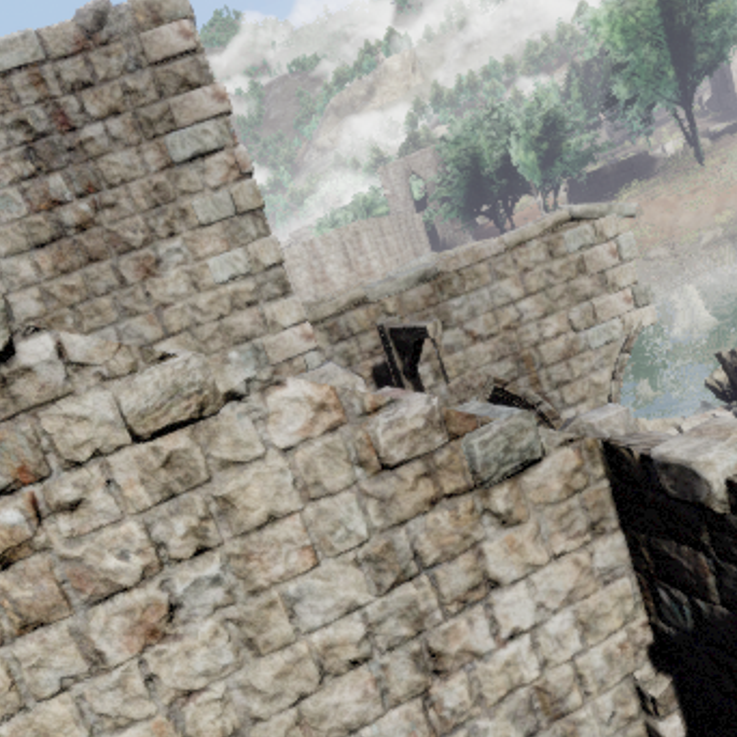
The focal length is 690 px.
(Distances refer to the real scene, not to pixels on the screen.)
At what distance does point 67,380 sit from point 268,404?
1419mm

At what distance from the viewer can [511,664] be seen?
235 inches

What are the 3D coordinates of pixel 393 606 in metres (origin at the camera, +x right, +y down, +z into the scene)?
(0.20, 1.96, 5.53)

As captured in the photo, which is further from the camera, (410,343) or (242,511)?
(410,343)

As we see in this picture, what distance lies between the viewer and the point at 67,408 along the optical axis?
463cm

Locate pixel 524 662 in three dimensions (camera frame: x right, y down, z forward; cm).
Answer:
(138, 263, 602)

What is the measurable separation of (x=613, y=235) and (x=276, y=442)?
8874 mm

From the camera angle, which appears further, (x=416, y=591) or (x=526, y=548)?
(x=526, y=548)

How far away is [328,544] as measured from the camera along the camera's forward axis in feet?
17.5

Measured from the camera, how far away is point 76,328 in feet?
30.2

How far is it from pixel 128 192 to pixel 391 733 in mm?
7366

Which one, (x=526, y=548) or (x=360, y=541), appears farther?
(x=526, y=548)

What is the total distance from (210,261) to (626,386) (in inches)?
826

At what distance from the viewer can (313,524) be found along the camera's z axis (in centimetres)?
529

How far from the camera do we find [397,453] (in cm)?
550

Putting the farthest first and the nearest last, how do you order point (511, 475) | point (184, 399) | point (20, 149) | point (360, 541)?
point (20, 149)
point (511, 475)
point (360, 541)
point (184, 399)

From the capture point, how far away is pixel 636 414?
24.3 metres

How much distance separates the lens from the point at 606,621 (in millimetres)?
6366

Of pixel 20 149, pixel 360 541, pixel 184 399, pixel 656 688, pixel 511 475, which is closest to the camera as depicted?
pixel 184 399

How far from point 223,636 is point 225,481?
1178mm

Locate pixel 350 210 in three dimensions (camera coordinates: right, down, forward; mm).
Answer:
(-2258, -17563, 79353)

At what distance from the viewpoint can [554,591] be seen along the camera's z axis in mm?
6147

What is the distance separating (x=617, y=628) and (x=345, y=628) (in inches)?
108
